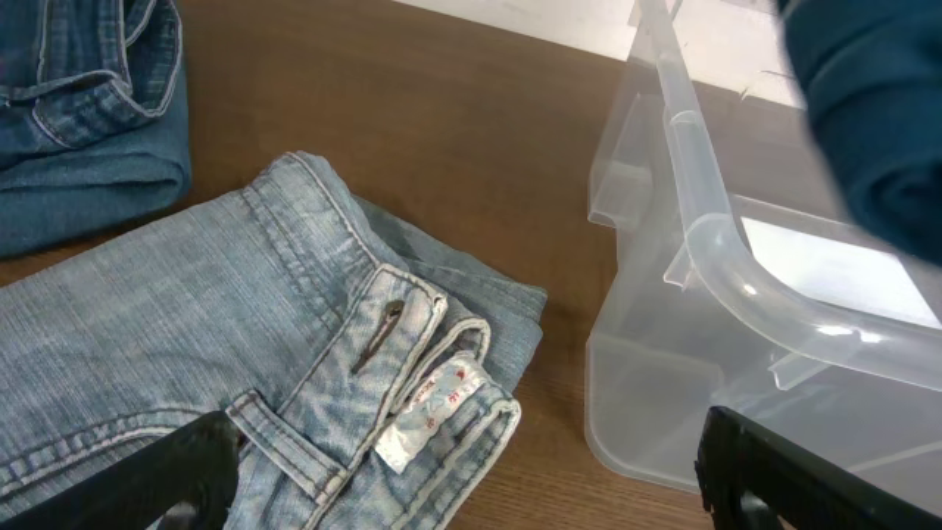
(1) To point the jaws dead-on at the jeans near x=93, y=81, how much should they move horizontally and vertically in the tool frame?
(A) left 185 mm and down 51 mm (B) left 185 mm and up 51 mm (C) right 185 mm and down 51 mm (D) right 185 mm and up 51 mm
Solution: (B) left 185 mm and up 51 mm
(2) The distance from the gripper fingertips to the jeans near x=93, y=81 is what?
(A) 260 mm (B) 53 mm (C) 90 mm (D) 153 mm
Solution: (A) 260 mm
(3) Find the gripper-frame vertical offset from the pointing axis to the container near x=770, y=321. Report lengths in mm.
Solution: Up 12 mm
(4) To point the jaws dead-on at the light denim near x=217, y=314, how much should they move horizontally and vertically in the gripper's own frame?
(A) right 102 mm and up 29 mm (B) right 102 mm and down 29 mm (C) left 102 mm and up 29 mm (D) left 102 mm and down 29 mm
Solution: (D) left 102 mm and down 29 mm
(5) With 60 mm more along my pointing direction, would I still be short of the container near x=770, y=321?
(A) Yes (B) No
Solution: (B) No
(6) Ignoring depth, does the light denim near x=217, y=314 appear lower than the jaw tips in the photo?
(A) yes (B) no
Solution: (B) no
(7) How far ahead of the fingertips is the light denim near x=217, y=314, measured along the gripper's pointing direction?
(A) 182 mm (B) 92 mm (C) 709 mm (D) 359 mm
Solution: (B) 92 mm
